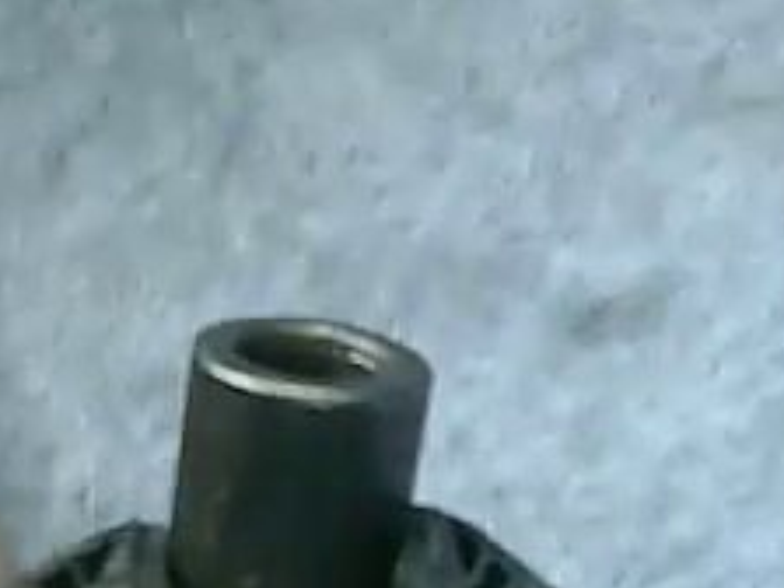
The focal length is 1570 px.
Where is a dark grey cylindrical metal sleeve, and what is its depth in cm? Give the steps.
Location: (288, 509)
Opposite edges: (164, 553), (390, 582)
Span in the image = √((390 - 164)² + (582 - 553)²) = 228 px
Physical span ≈ 1.7 cm
Distance = focal length · physical span / span in the image = 1570 · 1.7 / 228 = 11.7 cm
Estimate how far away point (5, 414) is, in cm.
23.3
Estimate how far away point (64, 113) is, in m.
0.251
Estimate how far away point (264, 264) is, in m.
0.225
